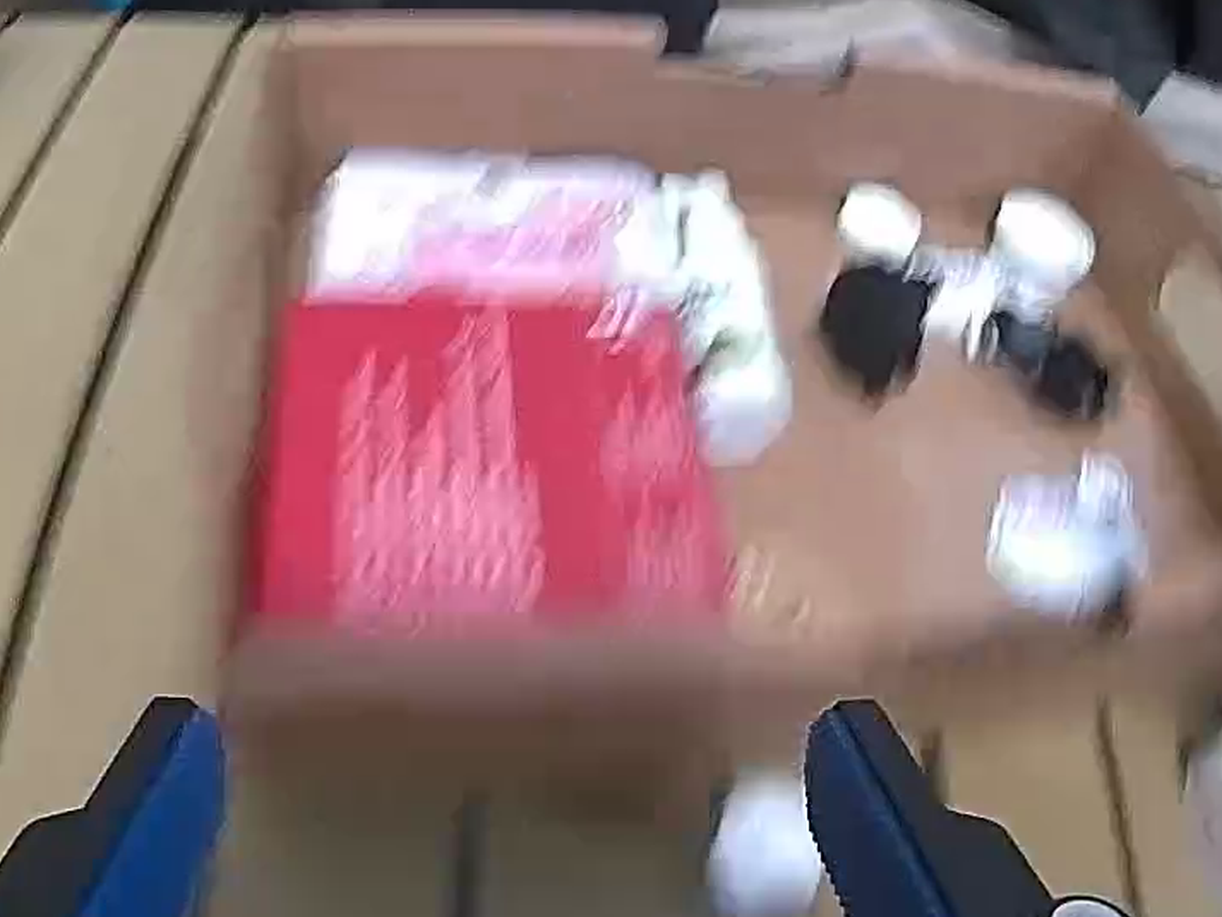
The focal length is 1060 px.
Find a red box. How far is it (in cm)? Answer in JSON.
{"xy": [455, 460], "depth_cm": 24.3}
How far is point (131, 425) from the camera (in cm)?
28.9
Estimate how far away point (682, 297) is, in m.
0.304
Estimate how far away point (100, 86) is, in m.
0.388
